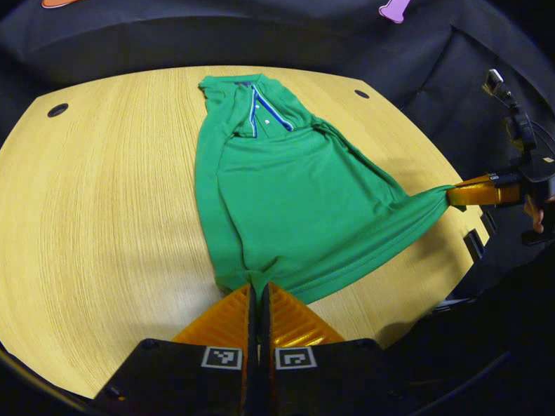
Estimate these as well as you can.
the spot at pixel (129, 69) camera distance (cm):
37.3
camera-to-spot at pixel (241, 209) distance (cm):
26.8
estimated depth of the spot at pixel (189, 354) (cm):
6.3
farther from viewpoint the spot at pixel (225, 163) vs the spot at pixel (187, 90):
spot at pixel (187, 90)
